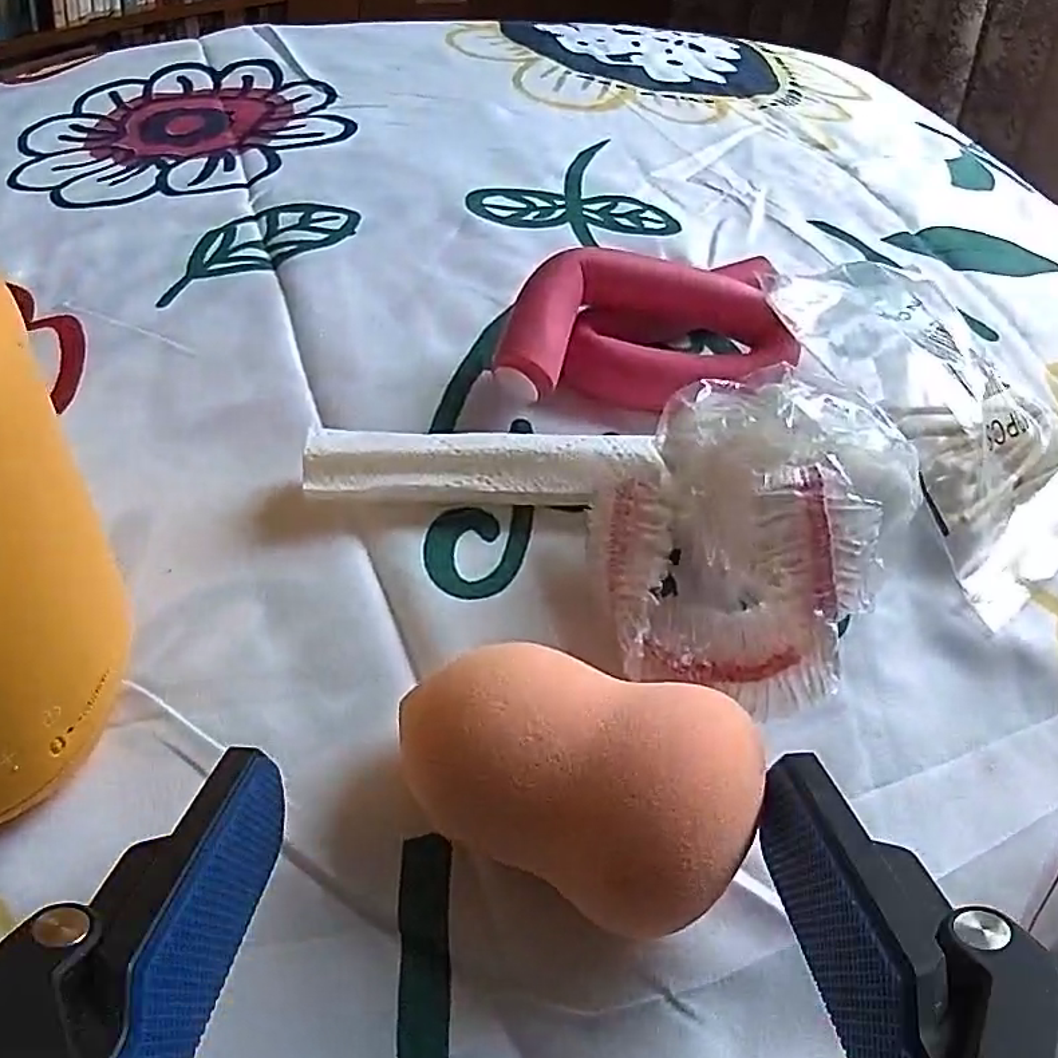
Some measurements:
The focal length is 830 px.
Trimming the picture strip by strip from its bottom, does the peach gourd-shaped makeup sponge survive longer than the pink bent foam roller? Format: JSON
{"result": "no"}
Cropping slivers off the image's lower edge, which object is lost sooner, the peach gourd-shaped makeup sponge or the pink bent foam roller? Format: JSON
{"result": "the peach gourd-shaped makeup sponge"}
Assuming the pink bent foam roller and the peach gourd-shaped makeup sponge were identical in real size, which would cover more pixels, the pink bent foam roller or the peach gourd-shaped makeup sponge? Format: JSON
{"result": "the peach gourd-shaped makeup sponge"}
